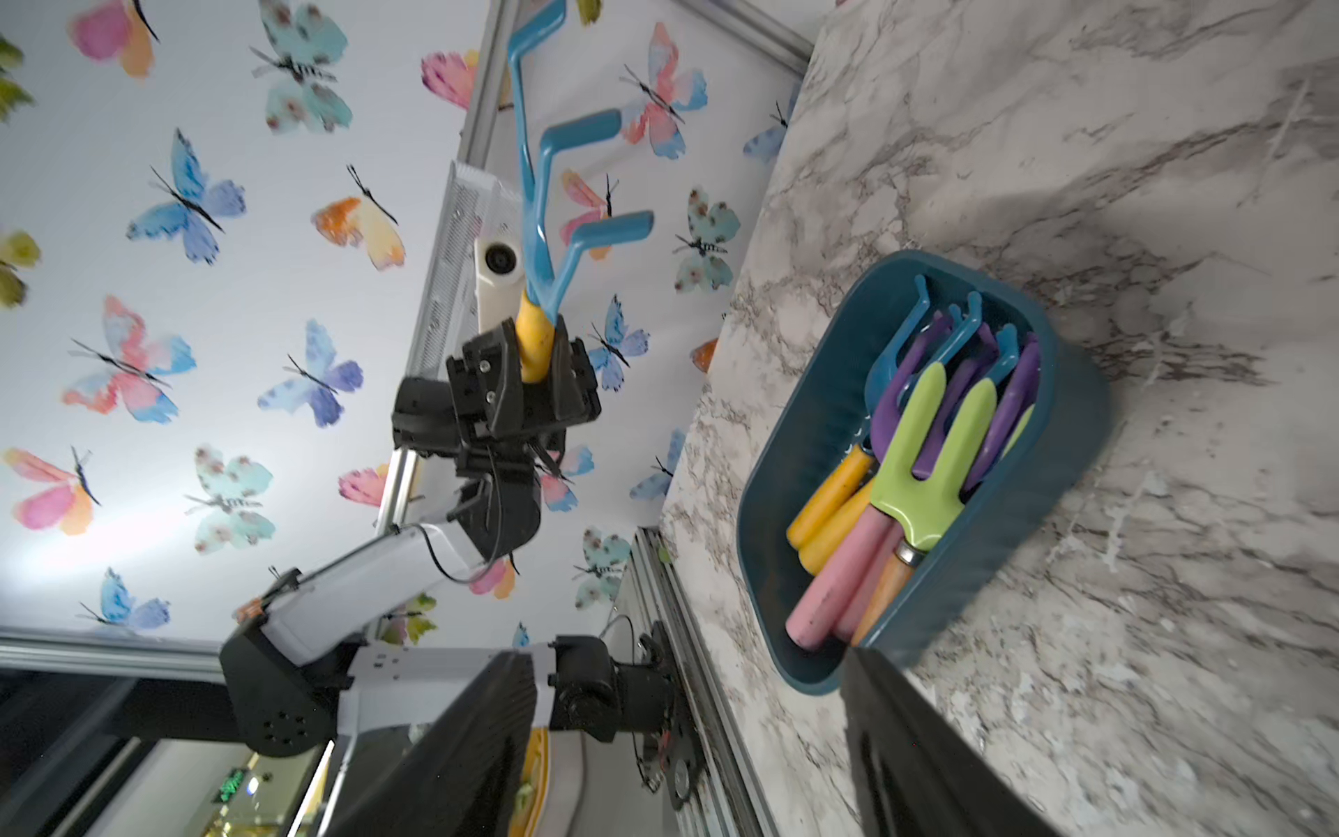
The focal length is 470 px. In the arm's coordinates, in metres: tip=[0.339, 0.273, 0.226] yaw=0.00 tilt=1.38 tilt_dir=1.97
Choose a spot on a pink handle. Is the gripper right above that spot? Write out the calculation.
Pink handle: at (825, 600)
Where the gripper would land: (1207, 743)
Offset right in the image ≈ -0.136 m
Offset up in the image ≈ 0.082 m
Image right, in the arm's axes = (cos(yaw), sin(yaw)) = (cos(0.00), sin(0.00)) = (1.000, 0.000)
Image up, in the arm's axes = (-sin(yaw), cos(yaw)) = (0.000, 1.000)
Move = offset right * image right + offset up * image up = -0.136 * (1.000, 0.000) + 0.082 * (0.000, 1.000) = (-0.136, 0.082) m
New position = tip + move = (0.339, 0.273) + (-0.136, 0.082) = (0.203, 0.355) m
Distance to move = sqrt((-0.136)^2 + 0.082^2) = 0.159 m
Lined up (within 0.02 m)? 0.159 >= 0.02, so no
